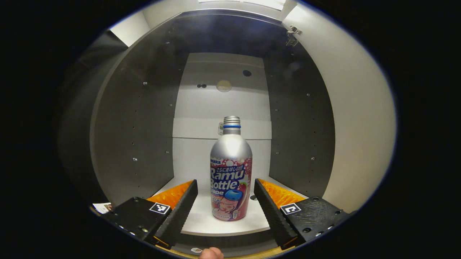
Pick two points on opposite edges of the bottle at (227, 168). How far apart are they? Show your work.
True size: about 5.5 cm
Edge pixels: (210, 168), (251, 168)
Size in pixels = 251 - 210 = 41 px
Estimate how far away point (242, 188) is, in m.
0.139
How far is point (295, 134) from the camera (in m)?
0.263
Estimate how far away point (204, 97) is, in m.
0.386
